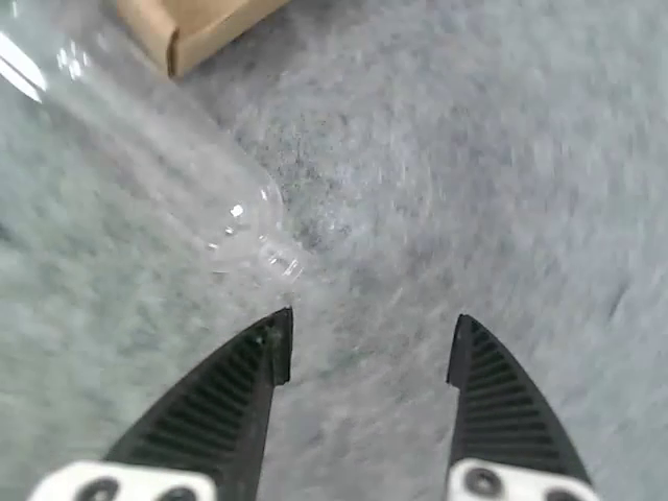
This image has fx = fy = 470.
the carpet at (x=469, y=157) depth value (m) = 0.24
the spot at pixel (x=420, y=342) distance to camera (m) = 0.24
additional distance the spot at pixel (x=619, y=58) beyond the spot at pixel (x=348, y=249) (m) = 0.05
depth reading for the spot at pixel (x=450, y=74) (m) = 0.23
